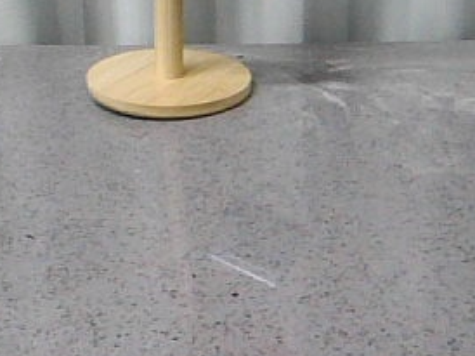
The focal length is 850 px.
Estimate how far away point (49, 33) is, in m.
0.80
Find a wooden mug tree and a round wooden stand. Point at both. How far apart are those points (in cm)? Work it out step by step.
Wooden mug tree: pixel (165, 80), depth: about 64.7 cm
Round wooden stand: pixel (127, 84), depth: about 64.1 cm
Gap across the image: about 2.8 cm
Depth gap = 64.7 - 64.1 = 0.6 cm
Total distance = sqrt(gap across the image^2 + depth gap^2) = sqrt(2.8^2 + 0.6^2) = 2.9 cm
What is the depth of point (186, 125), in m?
0.60
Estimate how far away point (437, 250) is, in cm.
44.1
